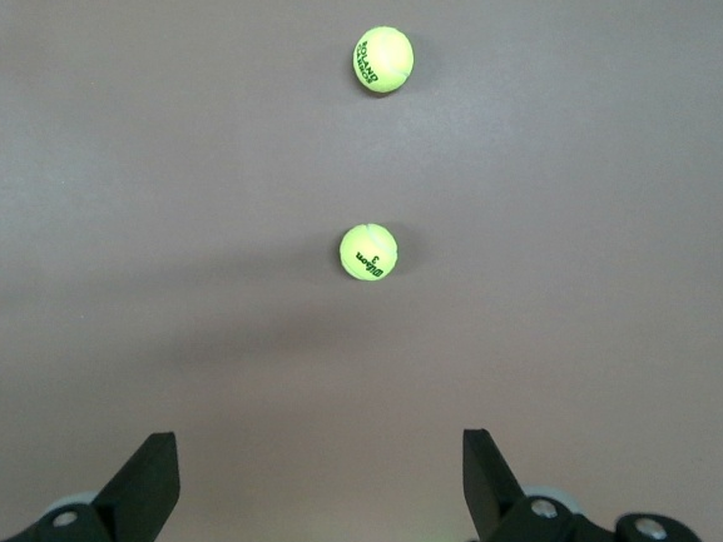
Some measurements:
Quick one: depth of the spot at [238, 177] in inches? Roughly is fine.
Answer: Looks like 24 in.
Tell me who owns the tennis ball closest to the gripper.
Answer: Can't tell from the photo.
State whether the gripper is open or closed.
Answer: The gripper is open, with a wide gap between its two fingers.
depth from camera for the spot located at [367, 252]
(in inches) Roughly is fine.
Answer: About 22 in from the camera.
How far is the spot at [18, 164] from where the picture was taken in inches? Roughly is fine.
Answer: Looks like 24 in.
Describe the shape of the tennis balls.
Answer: The tennis balls are round, like spheres.
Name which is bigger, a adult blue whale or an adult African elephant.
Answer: An adult blue whale.
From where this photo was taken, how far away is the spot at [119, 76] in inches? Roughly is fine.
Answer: 23 in.
